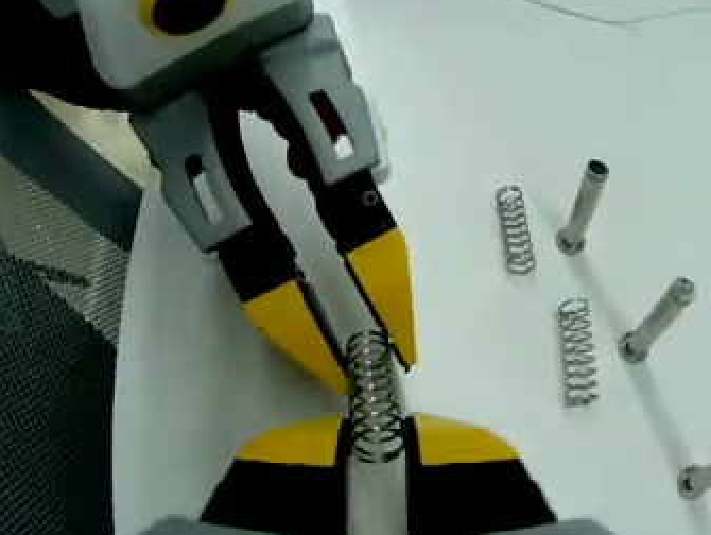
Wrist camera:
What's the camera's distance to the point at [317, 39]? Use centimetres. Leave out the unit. 14.7
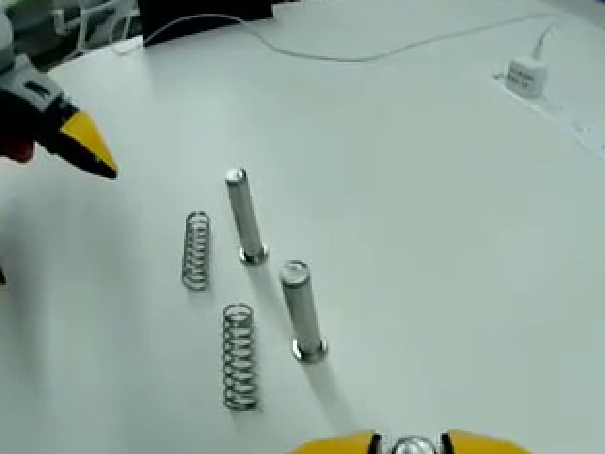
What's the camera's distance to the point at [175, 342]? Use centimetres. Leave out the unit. 20.2
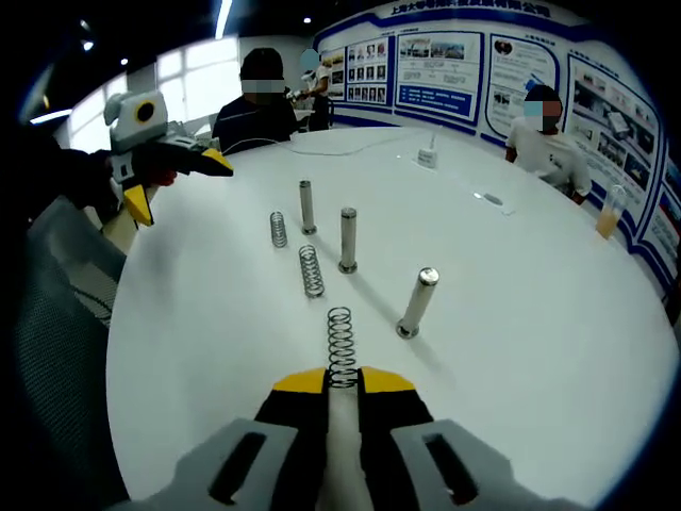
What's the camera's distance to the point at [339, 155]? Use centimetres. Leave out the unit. 47.5
